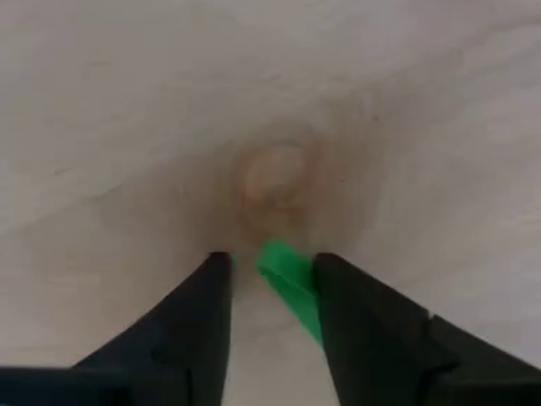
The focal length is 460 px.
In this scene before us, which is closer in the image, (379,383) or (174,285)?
(379,383)

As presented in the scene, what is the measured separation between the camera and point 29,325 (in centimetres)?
9.7

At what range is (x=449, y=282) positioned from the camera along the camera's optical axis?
103 millimetres

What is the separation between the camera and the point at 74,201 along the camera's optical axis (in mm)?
92

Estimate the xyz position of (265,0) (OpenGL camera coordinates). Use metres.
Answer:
(-0.001, 0.038, -0.087)

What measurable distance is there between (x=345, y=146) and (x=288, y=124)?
12 millimetres

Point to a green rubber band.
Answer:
(284, 275)

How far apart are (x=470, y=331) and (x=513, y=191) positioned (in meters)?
0.03

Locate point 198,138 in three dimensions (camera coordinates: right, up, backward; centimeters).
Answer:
(-1.5, 1.3, -9.1)

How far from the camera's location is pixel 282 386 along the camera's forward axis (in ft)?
0.34

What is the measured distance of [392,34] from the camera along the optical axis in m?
0.09

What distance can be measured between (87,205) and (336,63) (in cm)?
5.8

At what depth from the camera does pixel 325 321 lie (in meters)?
0.10

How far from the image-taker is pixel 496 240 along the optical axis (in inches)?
3.99

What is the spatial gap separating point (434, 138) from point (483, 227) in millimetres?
22

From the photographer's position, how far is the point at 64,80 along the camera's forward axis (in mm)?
86

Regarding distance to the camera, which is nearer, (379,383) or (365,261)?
(379,383)
